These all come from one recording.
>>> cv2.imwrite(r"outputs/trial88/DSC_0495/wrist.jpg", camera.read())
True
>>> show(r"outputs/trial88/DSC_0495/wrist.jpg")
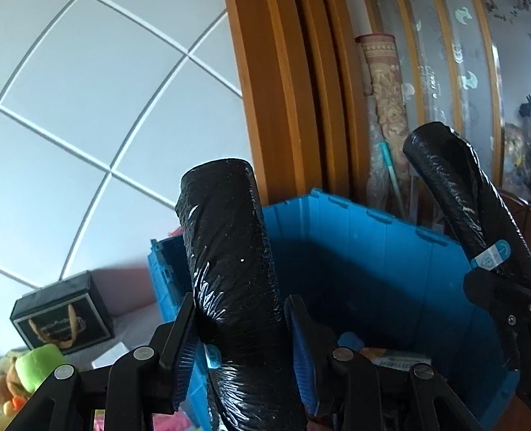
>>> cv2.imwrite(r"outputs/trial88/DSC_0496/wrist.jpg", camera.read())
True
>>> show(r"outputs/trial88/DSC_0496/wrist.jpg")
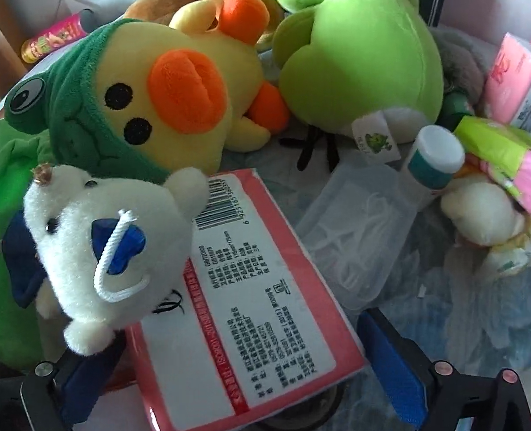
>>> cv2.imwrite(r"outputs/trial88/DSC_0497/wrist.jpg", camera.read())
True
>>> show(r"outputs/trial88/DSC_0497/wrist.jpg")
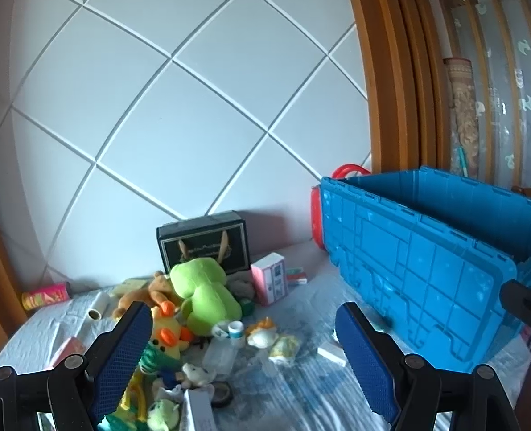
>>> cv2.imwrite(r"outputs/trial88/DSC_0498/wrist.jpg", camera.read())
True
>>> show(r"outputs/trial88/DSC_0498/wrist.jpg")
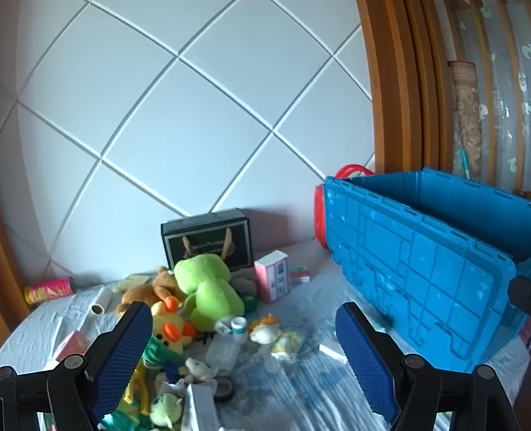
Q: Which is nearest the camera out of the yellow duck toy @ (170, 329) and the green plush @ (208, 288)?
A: The yellow duck toy
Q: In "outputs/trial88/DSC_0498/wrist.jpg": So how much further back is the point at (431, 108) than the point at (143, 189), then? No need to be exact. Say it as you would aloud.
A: Sixteen centimetres
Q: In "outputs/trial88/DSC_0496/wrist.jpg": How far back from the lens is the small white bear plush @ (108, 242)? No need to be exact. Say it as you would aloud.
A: Six centimetres
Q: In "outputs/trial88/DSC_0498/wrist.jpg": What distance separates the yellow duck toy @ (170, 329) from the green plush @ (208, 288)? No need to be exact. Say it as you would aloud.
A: Fifteen centimetres
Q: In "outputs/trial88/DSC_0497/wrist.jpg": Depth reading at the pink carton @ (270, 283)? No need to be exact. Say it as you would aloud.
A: Seventy centimetres
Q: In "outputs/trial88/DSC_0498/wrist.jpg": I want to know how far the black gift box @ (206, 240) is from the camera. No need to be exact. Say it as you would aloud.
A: Eighty-four centimetres
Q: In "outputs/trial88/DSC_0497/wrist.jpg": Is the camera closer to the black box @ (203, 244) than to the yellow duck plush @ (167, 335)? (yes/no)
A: No
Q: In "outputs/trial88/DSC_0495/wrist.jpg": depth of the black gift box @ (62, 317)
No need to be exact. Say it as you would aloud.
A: Fifty-five centimetres
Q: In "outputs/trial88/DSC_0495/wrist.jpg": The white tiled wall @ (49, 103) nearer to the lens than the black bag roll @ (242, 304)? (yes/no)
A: No
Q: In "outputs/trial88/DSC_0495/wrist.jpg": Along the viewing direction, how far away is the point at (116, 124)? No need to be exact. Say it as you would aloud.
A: Sixty-six centimetres
